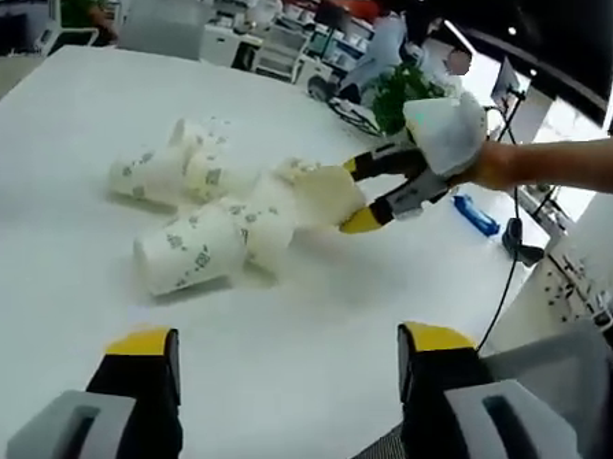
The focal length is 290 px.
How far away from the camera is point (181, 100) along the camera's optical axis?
0.571 meters

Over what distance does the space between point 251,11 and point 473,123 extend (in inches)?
167.76

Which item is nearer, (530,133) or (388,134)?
(388,134)

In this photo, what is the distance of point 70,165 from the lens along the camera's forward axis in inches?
11.08

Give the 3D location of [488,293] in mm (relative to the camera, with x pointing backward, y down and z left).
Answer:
(-488, 138, -364)

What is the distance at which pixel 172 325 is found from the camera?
8.59 inches

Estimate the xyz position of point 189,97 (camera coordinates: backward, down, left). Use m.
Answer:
(-0.603, -0.312, 0.279)

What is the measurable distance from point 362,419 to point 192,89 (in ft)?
2.556

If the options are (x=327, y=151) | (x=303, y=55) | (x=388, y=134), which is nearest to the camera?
(x=327, y=151)

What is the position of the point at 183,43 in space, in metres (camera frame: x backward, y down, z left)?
(-1.165, -0.948, 0.631)

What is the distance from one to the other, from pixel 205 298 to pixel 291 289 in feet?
0.313

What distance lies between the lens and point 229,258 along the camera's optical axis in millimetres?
248

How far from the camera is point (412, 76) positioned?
0.763 meters

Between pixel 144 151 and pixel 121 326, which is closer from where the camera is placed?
pixel 121 326

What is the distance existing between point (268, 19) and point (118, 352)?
14.303ft

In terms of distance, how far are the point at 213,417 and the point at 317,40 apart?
14.903ft

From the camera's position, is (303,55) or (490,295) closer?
(490,295)

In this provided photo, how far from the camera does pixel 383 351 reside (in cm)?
29.3

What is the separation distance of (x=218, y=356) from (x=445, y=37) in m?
6.581

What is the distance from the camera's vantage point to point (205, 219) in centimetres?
24.1

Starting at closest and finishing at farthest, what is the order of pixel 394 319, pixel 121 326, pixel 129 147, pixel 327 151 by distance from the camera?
pixel 121 326
pixel 394 319
pixel 129 147
pixel 327 151

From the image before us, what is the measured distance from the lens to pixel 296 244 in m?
0.371

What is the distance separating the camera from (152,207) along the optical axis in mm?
305
